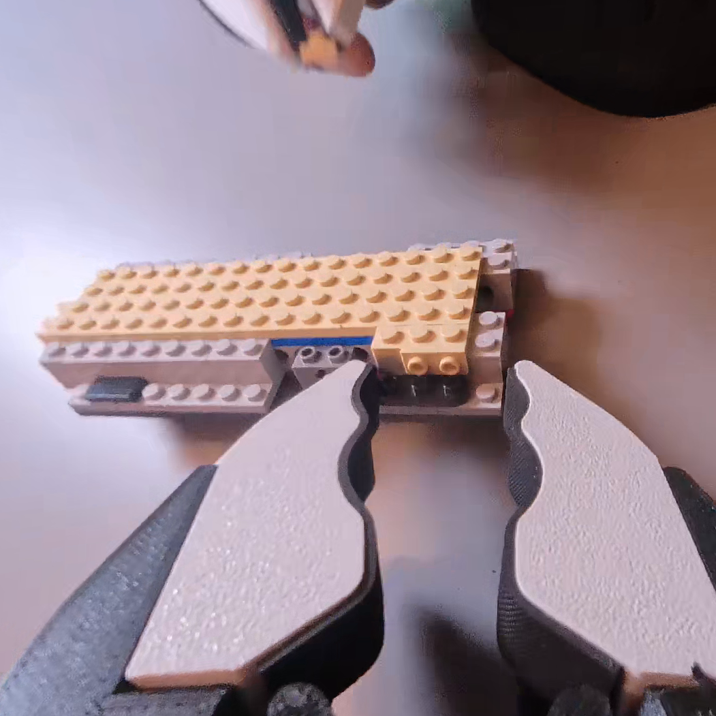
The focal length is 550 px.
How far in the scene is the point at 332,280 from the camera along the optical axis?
0.16 metres

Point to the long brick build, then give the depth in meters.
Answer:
(277, 300), 0.163 meters

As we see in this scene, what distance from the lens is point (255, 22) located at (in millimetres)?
132

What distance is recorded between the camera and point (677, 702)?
52 mm

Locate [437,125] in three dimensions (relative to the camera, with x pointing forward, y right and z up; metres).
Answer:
(0.216, 0.033, 0.087)

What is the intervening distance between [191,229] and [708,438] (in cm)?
20.1

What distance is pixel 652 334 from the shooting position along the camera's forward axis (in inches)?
5.90

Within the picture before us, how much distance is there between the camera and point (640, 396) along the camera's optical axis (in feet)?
0.47

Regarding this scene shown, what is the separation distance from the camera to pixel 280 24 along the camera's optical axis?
0.13 meters

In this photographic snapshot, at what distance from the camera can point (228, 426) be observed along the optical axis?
0.19 m

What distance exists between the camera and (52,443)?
0.21 metres

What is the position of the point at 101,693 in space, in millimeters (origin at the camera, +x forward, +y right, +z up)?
(63, -27, -38)

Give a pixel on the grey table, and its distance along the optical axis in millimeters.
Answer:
(674, 320), 149 millimeters
